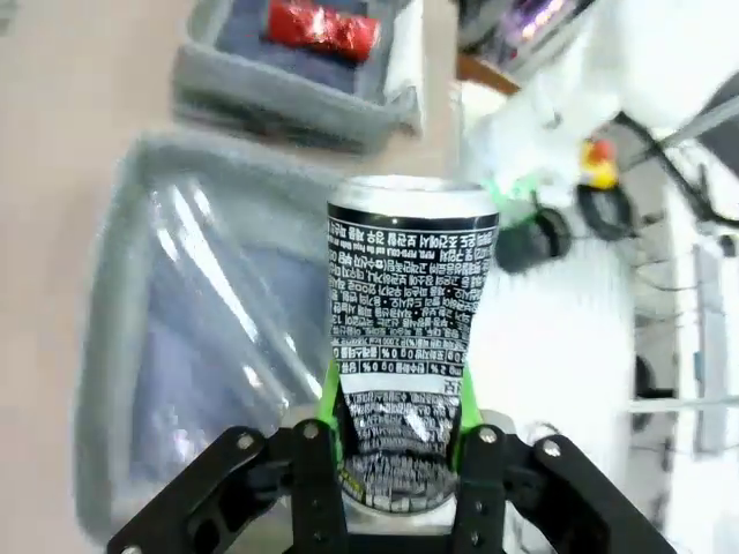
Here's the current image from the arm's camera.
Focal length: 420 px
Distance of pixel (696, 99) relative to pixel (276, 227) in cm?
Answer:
roughly 41.8 centimeters
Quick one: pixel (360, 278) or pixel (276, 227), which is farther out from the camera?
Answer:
pixel (276, 227)
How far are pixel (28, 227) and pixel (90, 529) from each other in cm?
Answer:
roughly 23.7 centimeters
